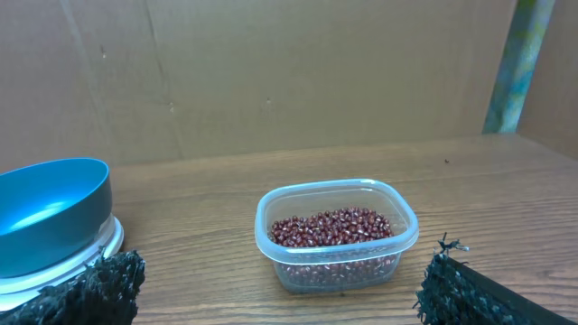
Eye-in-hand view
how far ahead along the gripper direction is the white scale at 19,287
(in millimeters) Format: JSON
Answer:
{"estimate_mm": 137}
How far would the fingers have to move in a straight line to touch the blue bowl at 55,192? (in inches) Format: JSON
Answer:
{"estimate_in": 16.9}
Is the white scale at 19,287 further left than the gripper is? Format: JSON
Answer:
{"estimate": true}
